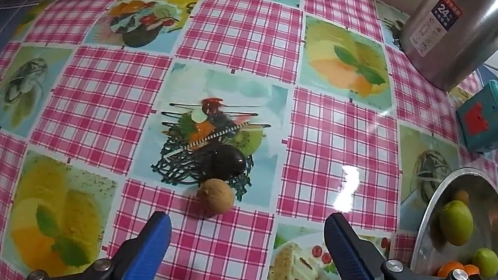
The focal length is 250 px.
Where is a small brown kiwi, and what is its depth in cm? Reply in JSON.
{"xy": [215, 192], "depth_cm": 17.1}
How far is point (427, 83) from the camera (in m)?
0.278
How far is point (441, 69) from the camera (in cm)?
25.4
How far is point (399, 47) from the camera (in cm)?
29.6
